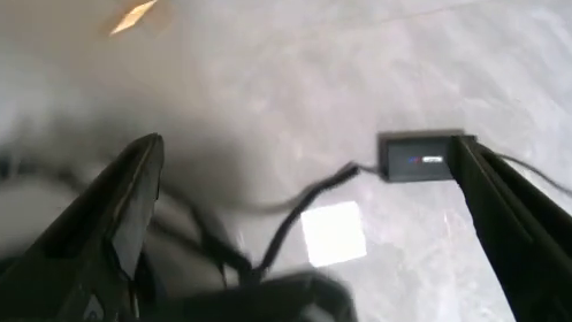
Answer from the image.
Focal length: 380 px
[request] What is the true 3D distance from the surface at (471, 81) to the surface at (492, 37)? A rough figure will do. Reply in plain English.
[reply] Approximately 103 millimetres.
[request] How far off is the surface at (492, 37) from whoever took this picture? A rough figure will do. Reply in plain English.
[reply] Depth: 802 millimetres.
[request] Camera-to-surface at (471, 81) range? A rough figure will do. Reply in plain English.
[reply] It's roughly 806 millimetres from the lens.
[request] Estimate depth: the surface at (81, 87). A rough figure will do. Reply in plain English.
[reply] Approximately 766 millimetres.
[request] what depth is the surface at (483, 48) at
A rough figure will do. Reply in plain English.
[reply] 801 millimetres from the camera.
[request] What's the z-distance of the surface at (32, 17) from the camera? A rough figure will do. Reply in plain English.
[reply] It's about 756 millimetres away.
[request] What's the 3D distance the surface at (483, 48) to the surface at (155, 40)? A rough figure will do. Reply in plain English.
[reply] Roughly 690 millimetres.
